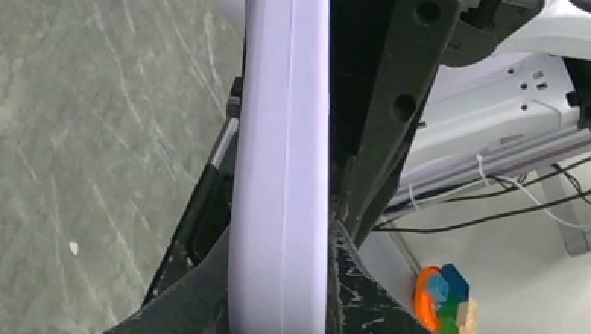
| distance camera to the point at (567, 37) | 40 centimeters |
| farther of the point at (157, 163) and the point at (464, 22) | The point at (157, 163) |
| the point at (218, 260)/the point at (142, 25) farther from lens | The point at (142, 25) |
